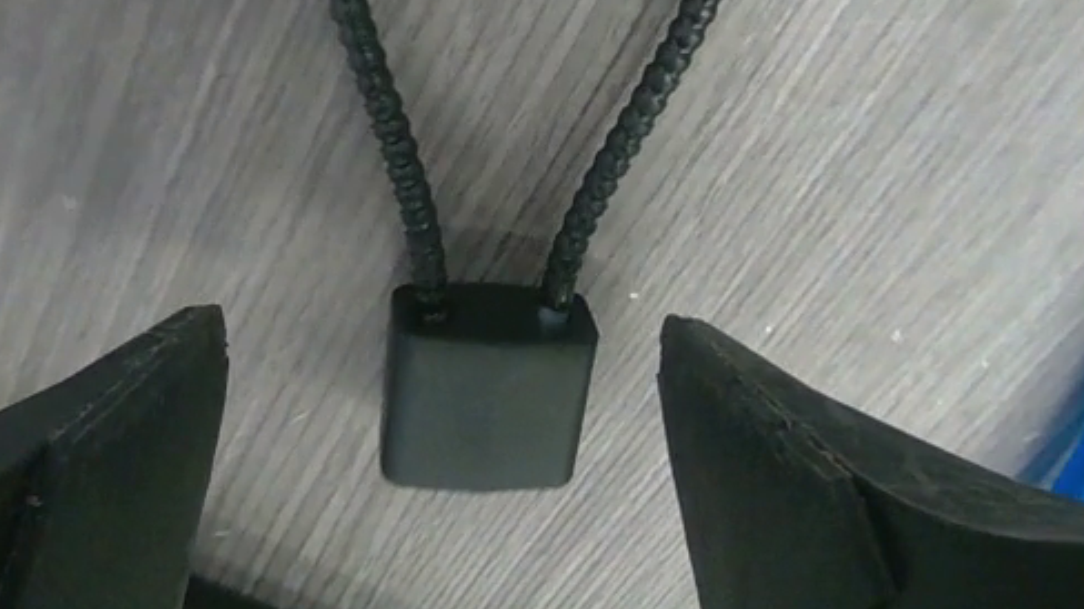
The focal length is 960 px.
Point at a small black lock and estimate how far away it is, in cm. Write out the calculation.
Pixel: (492, 361)
Endpoints: (482, 490), (496, 286)
Size in pixels = sqrt((496 - 482)^2 + (490 - 286)^2) = 204 px
Physical size ≈ 3.5 cm
Depth = focal length * physical size / size in pixels = 960 * 3.5 / 204 = 16.5 cm
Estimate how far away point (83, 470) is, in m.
0.094
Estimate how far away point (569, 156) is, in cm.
15.5
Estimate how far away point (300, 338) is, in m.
0.171
